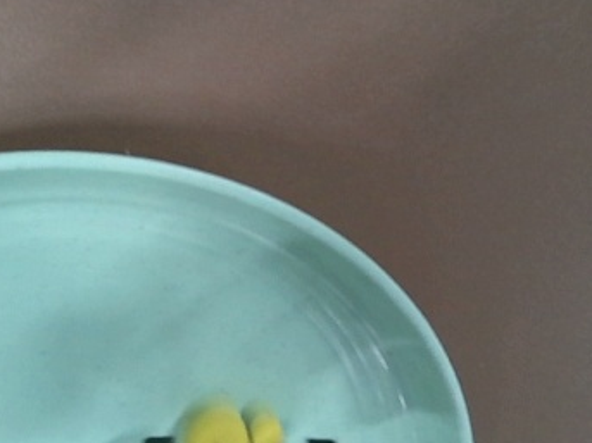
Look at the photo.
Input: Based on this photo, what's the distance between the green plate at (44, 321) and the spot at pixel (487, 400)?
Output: Roughly 12.5cm.
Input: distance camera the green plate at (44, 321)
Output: Depth: 15.0cm.
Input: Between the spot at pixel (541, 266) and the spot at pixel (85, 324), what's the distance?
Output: Straight line: 12.1cm.
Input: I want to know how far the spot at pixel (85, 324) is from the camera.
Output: The spot at pixel (85, 324) sits about 15.3cm away.
